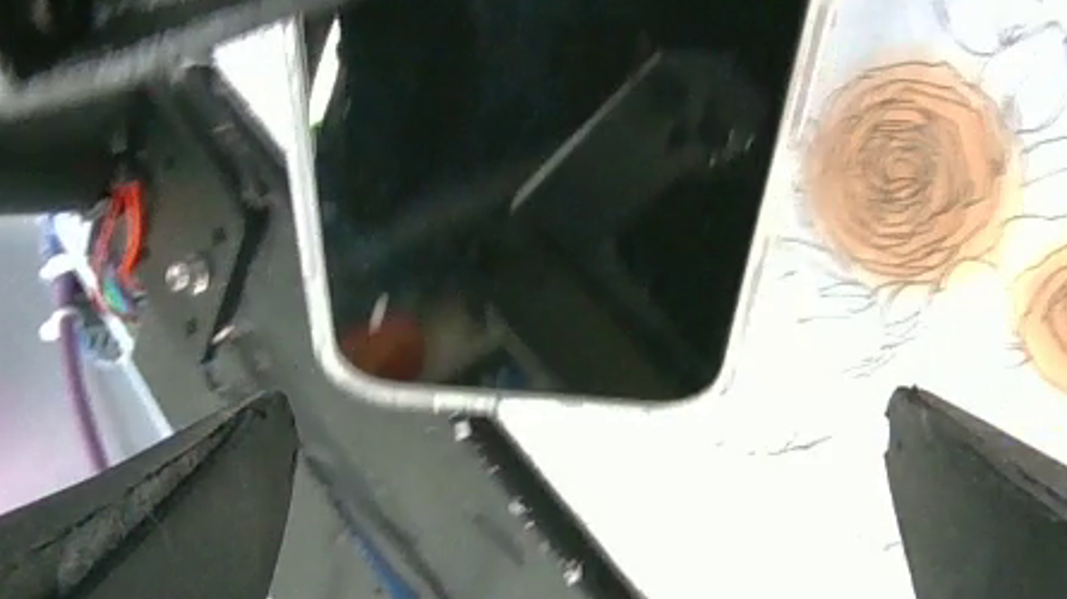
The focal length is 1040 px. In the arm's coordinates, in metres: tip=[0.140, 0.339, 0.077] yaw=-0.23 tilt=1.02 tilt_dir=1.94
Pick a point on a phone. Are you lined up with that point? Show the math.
Phone: pixel (543, 94)
Going straight down, the gripper lands at: (834, 354)
Gap right in the picture: about -0.005 m
Gap up in the picture: about 0.045 m
Picture right, in the arm's axes = (cos(yaw), sin(yaw)) = (cos(-0.23), sin(-0.23)) = (0.974, -0.228)
Picture up, in the arm's axes = (-sin(yaw), cos(yaw)) = (0.228, 0.974)
Move = gap right * picture right + gap up * picture up = -0.005 * (0.974, -0.228) + 0.045 * (0.228, 0.974) = (0.005, 0.045) m
New position = tip + move = (0.140, 0.339) + (0.005, 0.045) = (0.145, 0.384) m
Distance to move = sqrt(0.005^2 + 0.045^2) = 0.045 m
Lined up (within 0.02 m)? 0.045 >= 0.02, so no
